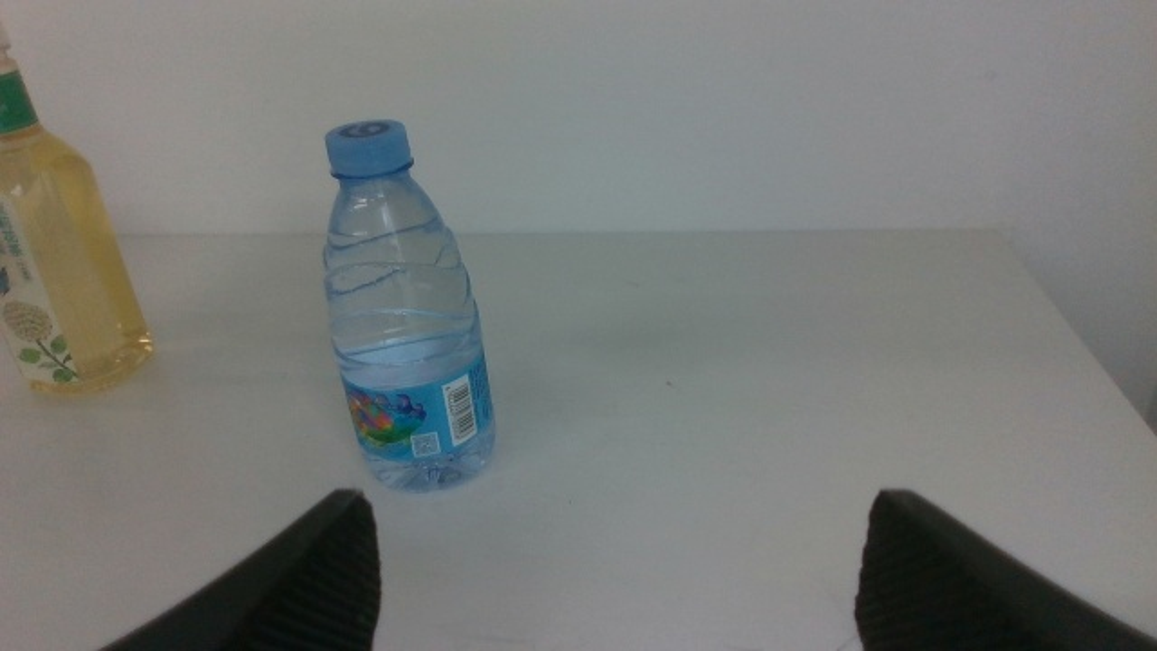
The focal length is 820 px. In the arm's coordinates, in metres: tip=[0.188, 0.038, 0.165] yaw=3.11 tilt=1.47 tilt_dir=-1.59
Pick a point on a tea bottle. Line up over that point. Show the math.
Tea bottle: pixel (55, 273)
Spot straight below the gripper: below the picture
Error right in the picture ~ -0.299 m
Error up in the picture ~ 0.320 m
Picture right, in the arm's axes = (cos(yaw), sin(yaw)) = (cos(3.11), sin(3.11)) = (-1.000, 0.032)
Picture up, in the arm's axes = (-sin(yaw), cos(yaw)) = (-0.032, -1.000)
Move = error right * picture right + error up * picture up = -0.299 * (-1.000, 0.032) + 0.320 * (-0.032, -1.000) = (0.289, -0.330) m
New position = tip + move = (0.188, 0.038) + (0.289, -0.330) = (0.477, -0.292) m
Distance to move = sqrt(0.289**2 + (-0.330)**2) = 0.439 m
Lined up to begin with (within 0.02 m)? 0.439 >= 0.02, so no
